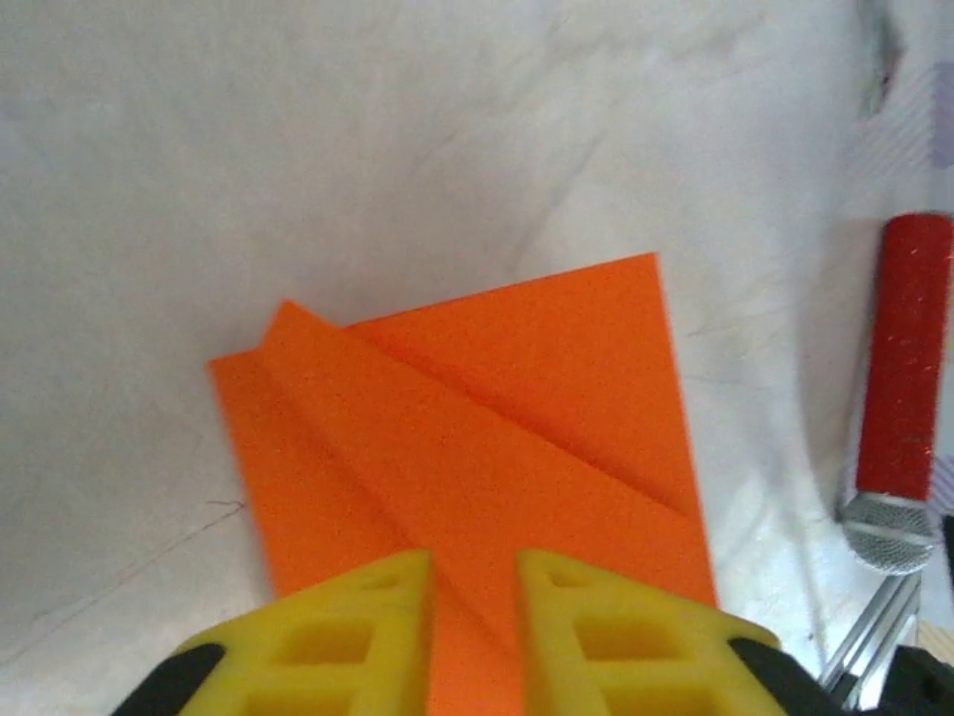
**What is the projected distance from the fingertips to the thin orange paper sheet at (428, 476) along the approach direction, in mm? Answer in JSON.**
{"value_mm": 44}

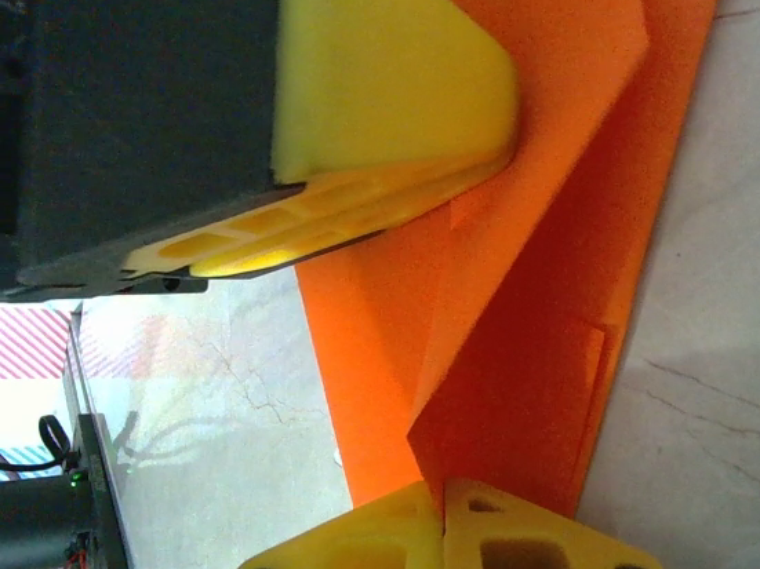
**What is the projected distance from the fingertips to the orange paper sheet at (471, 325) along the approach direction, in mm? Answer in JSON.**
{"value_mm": 18}

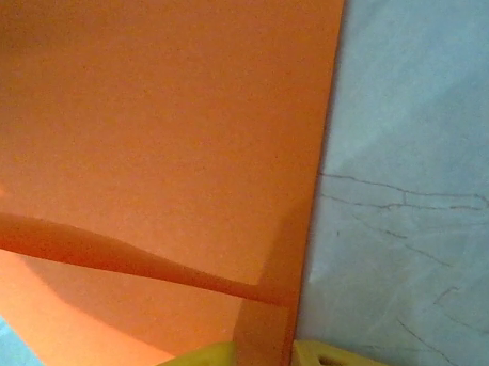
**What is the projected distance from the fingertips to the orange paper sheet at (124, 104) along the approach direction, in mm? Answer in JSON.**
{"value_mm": 28}

